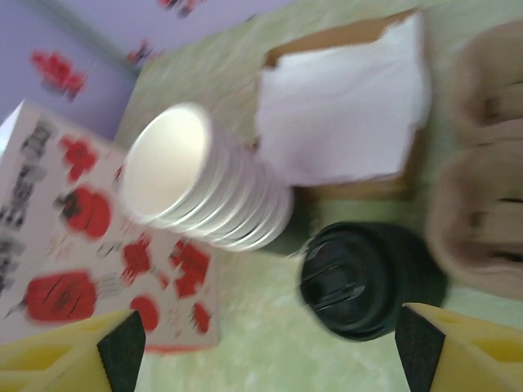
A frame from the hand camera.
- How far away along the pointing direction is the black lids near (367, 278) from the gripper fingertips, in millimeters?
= 106
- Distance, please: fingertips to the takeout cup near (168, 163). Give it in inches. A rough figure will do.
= 8
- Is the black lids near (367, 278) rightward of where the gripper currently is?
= Yes.
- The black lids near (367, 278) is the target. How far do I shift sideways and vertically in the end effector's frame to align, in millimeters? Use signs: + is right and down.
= 69, 70
